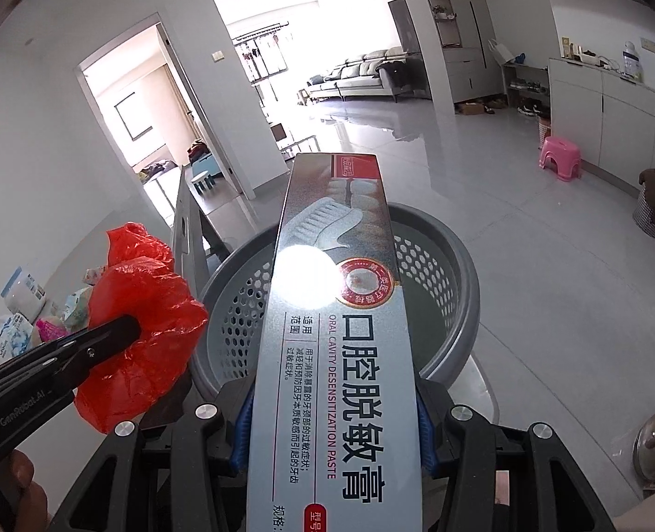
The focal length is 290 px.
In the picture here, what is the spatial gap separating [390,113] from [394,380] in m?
3.975

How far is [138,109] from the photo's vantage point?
4260mm

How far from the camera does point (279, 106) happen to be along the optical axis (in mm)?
5410

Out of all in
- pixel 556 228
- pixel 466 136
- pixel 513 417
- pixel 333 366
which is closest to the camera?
pixel 333 366

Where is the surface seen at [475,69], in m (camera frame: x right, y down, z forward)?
(1.776, -2.472, 2.526)

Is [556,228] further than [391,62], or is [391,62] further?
[391,62]

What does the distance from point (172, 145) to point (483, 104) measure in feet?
18.232

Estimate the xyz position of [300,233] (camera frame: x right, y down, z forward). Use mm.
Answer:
(-12, -15, 126)

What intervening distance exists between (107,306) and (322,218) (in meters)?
0.126

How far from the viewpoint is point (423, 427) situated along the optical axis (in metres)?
0.070

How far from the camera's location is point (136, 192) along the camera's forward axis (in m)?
1.950

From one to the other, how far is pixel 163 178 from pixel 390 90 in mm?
3955

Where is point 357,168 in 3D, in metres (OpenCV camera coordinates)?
(0.017, -0.057, 0.160)

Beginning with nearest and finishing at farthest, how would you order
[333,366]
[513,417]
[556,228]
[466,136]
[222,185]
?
[333,366] < [513,417] < [556,228] < [466,136] < [222,185]

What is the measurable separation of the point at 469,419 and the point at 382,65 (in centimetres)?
473.0

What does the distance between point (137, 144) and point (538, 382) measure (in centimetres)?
680.3

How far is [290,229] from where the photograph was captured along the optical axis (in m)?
0.127

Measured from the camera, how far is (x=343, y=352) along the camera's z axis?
0.089 m

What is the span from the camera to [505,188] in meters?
1.455

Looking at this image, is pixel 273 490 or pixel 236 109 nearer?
pixel 273 490

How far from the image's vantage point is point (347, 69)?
4903 millimetres

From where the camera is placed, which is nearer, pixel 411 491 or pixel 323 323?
pixel 411 491

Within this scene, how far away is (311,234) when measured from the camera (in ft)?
0.411
